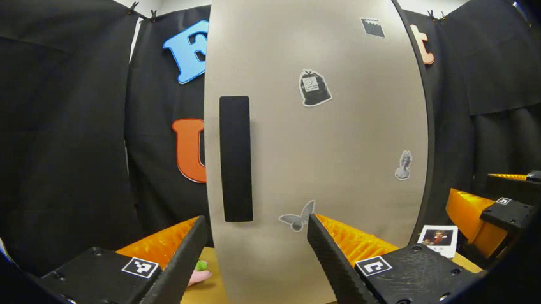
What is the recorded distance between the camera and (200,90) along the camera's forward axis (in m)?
0.765

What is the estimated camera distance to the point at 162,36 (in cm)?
76.3

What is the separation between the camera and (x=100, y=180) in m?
0.622

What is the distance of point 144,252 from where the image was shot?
8.1 cm

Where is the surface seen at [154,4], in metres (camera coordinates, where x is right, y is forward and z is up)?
(-1.057, 1.150, 1.487)

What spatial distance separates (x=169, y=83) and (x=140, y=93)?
15.5cm

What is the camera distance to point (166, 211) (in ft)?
2.589

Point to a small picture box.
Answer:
(438, 238)

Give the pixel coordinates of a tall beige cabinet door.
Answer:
[326,139]

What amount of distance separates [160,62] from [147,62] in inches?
3.04

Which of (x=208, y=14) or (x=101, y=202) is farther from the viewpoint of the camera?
(x=208, y=14)

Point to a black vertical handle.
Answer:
[236,159]

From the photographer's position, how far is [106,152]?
2.152 ft

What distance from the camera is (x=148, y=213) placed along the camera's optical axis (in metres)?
0.796

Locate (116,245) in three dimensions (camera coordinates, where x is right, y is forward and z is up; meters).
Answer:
(-0.688, 0.643, -0.520)

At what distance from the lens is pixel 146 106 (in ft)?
2.475

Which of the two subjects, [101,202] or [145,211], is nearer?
[101,202]

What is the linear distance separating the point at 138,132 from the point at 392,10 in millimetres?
973

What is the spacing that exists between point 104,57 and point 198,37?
0.467 m
